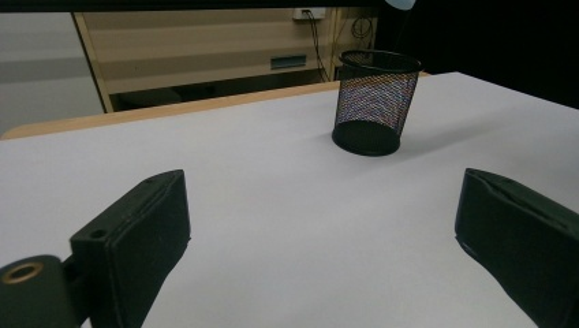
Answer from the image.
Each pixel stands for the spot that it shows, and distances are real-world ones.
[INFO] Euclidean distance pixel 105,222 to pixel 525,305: 99 millimetres
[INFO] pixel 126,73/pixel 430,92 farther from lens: Pixel 126,73
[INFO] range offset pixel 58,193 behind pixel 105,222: 201 millimetres
